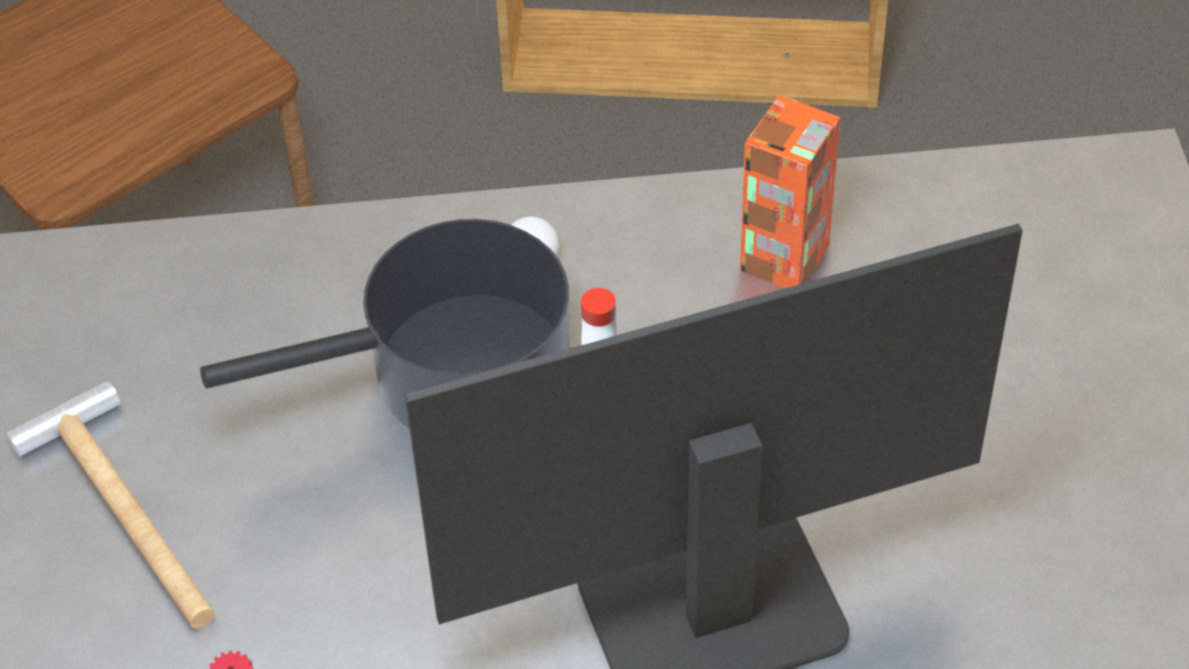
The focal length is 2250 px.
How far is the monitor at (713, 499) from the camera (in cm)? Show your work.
Real span ≈ 51.0 cm
Opposite edges: (430, 578), (986, 423)
Apparent span = √((986 − 430)² + (578 − 423)²) = 577 px
Depth = focal length × real span / apparent span = 2250 × 51.0 / 577 = 198.9 cm
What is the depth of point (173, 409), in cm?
224.9
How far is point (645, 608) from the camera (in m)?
2.08
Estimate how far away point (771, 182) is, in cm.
222.4
